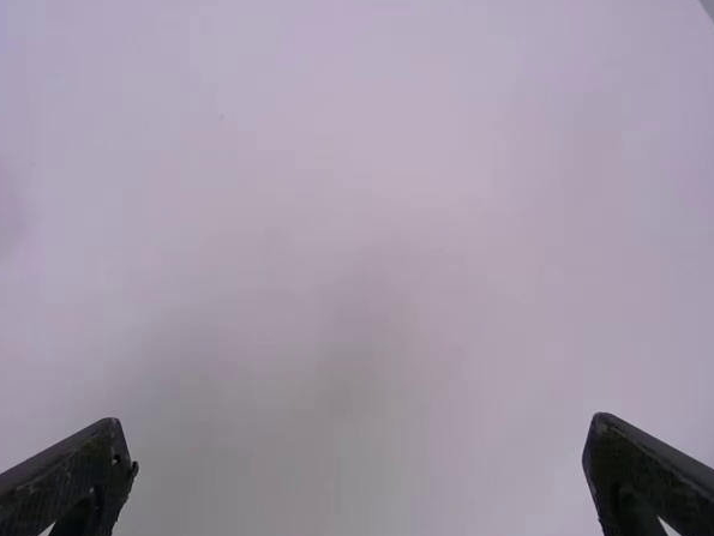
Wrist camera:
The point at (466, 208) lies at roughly 0.227m from the camera.
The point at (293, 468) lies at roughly 0.183m from the camera.
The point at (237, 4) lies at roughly 0.200m from the camera.
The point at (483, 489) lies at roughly 0.210m from the camera.
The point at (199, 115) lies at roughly 0.189m from the camera.
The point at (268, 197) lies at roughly 0.194m from the camera.
